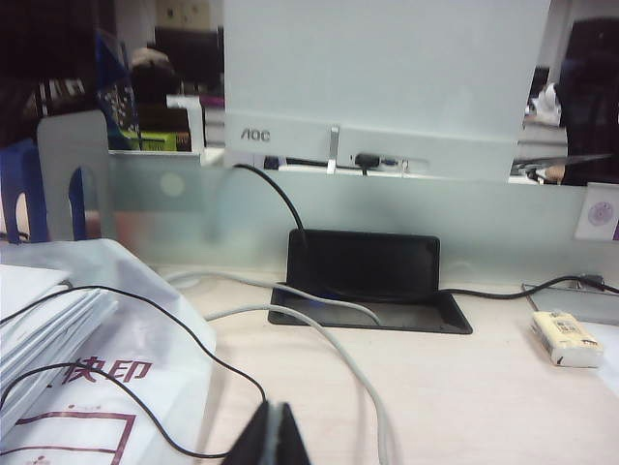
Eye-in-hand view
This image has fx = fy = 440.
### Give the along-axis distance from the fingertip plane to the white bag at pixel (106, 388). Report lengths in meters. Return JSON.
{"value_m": 0.206}

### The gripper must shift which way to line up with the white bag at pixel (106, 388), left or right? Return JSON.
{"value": "left"}

